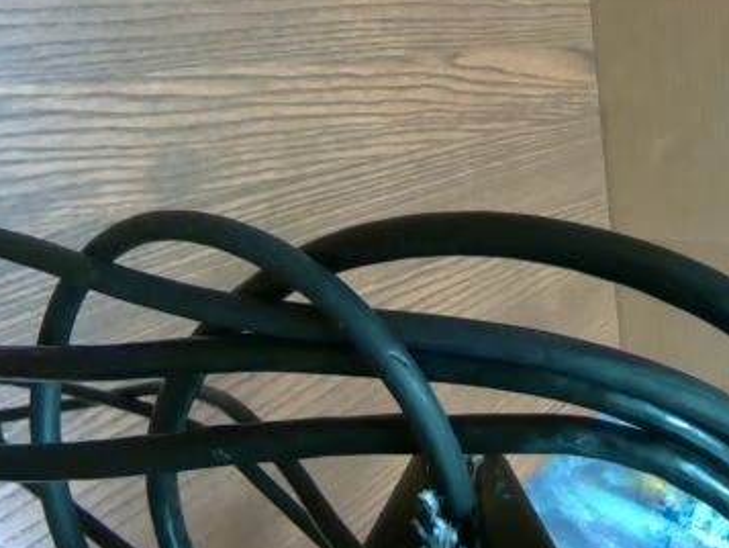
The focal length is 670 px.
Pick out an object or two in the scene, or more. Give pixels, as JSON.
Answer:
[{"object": "cords", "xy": [427, 369]}]

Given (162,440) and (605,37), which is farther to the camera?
(605,37)

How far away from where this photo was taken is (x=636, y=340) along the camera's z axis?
0.779m

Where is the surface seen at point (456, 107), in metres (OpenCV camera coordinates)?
(0.079, -0.143, 0.560)

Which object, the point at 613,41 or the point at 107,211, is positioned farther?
the point at 613,41

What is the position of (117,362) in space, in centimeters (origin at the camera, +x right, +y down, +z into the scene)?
(-3.6, 1.3, 10.7)

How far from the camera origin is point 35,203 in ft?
1.162

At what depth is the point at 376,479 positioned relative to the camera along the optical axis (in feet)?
1.720

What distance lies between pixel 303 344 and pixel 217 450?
23 mm

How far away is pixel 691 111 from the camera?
0.653 meters

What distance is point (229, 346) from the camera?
0.326 feet

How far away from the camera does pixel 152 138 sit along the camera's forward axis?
15.32 inches

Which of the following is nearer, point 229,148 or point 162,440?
point 162,440

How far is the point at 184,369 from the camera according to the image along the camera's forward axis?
0.103 metres

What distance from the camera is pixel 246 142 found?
42.8 cm

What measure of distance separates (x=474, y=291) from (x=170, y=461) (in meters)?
0.504

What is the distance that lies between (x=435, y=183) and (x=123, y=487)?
311 mm

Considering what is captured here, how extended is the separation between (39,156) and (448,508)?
33.3 centimetres
